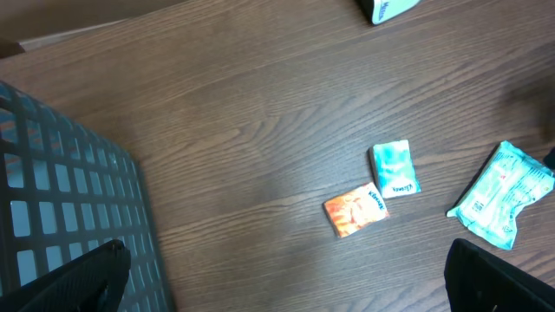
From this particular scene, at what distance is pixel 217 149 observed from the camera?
1.446 ft

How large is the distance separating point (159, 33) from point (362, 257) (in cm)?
49.1

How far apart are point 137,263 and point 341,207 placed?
1.051ft

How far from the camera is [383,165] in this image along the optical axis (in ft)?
1.255

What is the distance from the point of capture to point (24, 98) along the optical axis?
23.4 centimetres

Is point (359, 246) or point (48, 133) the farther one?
point (359, 246)

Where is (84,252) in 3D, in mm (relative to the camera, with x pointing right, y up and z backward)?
(-171, -84, -245)

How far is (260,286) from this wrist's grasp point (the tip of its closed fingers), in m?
0.342

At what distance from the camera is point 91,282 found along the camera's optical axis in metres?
0.074

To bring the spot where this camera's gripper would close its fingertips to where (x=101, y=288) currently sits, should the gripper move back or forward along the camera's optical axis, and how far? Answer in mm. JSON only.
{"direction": "back", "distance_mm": 19}

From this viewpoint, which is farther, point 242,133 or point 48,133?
point 242,133

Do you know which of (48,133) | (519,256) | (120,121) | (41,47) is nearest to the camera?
(48,133)

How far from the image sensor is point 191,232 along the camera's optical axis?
42.3cm

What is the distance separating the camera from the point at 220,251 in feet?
1.359

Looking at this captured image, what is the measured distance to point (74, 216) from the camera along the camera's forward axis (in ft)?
0.812

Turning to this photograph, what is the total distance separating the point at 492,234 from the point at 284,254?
27.7 centimetres

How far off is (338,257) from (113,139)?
15.80 inches

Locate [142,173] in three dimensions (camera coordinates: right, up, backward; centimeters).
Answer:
(-21.6, -2.7, -44.6)

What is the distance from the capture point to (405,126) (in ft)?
1.372

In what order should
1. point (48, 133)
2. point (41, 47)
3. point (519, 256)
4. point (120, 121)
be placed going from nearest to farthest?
1. point (48, 133)
2. point (519, 256)
3. point (120, 121)
4. point (41, 47)

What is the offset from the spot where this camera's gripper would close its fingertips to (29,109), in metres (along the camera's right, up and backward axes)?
(-0.207, 0.073, -0.137)

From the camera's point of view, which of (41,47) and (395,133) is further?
(41,47)

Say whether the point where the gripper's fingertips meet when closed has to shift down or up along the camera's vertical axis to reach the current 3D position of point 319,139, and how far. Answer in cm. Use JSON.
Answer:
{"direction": "up", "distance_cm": 5.9}

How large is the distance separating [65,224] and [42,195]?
1.23 inches

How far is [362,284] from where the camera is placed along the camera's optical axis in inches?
15.27

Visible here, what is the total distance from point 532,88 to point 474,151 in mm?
128

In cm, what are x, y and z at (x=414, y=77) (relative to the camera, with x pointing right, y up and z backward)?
(20.9, 12.2, -42.9)
